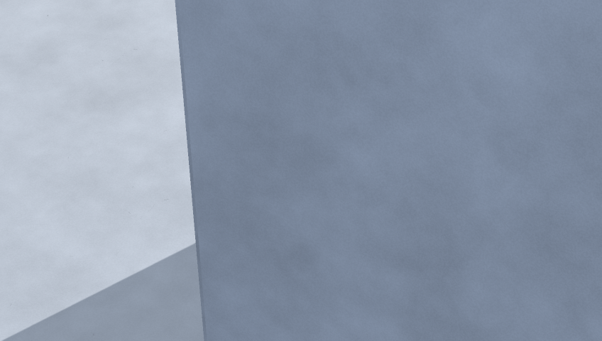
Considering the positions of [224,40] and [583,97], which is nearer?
[583,97]

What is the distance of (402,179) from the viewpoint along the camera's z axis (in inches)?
32.68

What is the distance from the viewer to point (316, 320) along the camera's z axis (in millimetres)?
910

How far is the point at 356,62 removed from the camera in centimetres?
80.6

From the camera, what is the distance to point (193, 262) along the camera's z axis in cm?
108.7

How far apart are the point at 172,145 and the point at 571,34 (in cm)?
47.2

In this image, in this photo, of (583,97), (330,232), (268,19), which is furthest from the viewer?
(330,232)

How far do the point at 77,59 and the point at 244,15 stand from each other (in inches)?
17.58

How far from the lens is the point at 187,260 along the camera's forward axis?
1.088m

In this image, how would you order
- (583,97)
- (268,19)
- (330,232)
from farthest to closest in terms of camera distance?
(330,232) > (268,19) > (583,97)

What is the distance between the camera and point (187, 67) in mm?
859

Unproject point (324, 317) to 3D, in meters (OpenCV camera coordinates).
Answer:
(0.011, 0.069, 0.906)

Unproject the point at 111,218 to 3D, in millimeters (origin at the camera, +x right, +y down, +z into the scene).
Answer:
(-111, 28, 1120)

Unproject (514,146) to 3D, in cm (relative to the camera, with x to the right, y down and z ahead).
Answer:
(8.8, -1.0, 78.8)

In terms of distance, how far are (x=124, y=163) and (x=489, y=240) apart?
388 millimetres

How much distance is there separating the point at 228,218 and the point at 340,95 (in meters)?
0.110

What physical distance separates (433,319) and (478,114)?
0.123 metres

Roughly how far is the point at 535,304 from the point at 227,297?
17.2 centimetres

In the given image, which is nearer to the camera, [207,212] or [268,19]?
[268,19]

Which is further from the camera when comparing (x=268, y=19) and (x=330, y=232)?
(x=330, y=232)

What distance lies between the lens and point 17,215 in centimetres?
112.5

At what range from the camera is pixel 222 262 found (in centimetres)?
92.1

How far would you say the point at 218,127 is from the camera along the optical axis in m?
0.870
